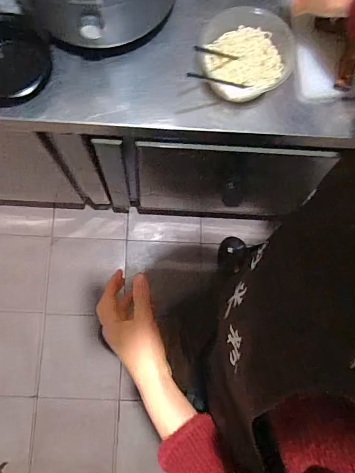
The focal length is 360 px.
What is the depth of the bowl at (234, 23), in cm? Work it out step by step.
Endpoints: (197, 54), (294, 54)
True span ≈ 18.0 cm
Apparent span = 294 − 197 = 97 px
Depth = focal length × true span / apparent span = 360 × 18.0 / 97 = 66.8 cm
